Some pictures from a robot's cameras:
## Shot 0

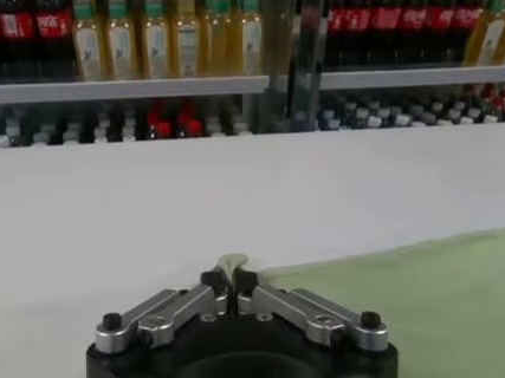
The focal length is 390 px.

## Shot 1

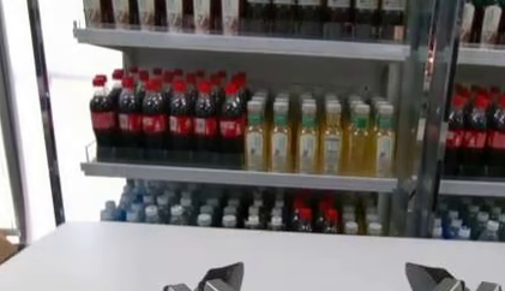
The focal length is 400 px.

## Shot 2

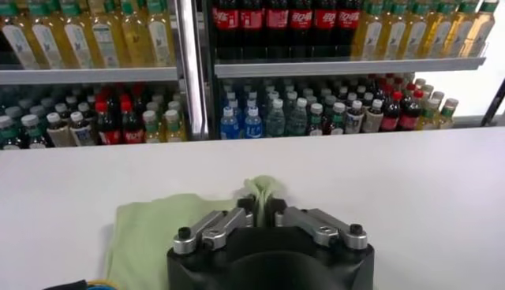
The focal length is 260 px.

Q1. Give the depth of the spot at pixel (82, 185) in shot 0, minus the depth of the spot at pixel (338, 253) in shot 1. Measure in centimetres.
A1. -22 cm

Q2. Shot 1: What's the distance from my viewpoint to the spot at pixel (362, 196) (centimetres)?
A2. approximately 131 cm

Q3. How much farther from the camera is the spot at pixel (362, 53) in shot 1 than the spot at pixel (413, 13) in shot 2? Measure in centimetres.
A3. 25 cm

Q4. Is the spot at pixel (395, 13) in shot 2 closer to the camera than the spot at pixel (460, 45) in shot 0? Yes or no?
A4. yes

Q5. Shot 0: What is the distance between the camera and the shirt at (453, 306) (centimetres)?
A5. approximately 26 cm

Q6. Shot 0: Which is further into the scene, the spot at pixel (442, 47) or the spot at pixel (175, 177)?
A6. the spot at pixel (442, 47)

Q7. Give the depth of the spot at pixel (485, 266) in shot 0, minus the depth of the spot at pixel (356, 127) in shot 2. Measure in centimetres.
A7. -58 cm

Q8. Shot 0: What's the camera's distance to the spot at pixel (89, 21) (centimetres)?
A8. approximately 78 cm

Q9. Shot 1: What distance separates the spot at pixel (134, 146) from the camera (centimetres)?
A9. approximately 117 cm

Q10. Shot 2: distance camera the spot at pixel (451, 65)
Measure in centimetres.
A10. approximately 79 cm

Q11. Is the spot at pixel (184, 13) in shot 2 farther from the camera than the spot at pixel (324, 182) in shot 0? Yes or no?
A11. yes

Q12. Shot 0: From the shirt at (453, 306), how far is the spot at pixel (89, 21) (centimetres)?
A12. approximately 82 cm

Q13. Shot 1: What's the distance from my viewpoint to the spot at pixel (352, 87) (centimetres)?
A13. approximately 137 cm

